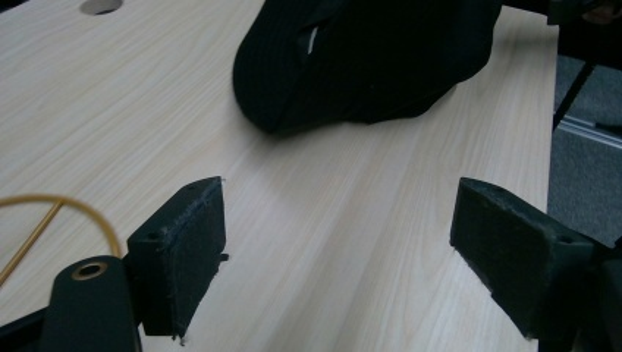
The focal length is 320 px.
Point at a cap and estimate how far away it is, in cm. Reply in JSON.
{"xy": [367, 59], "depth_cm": 23.0}
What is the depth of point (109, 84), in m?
0.302
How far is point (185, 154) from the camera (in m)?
0.256
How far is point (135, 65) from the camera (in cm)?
32.0
